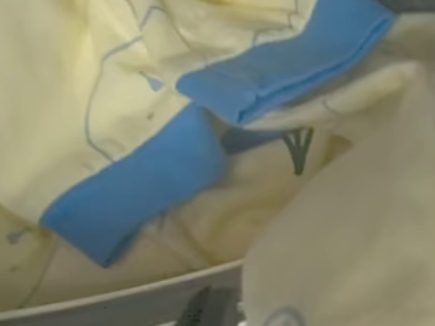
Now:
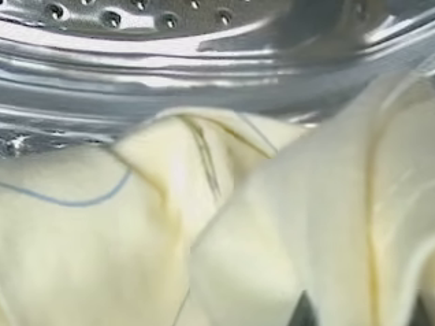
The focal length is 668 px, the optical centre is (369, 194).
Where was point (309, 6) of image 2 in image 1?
out of view
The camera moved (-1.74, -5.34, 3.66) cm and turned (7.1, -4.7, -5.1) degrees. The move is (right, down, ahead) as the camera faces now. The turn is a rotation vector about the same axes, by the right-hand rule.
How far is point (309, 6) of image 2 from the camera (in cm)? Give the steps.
Same point in image 1: out of view, so can't triangulate
Depth ≈ 30.1 cm
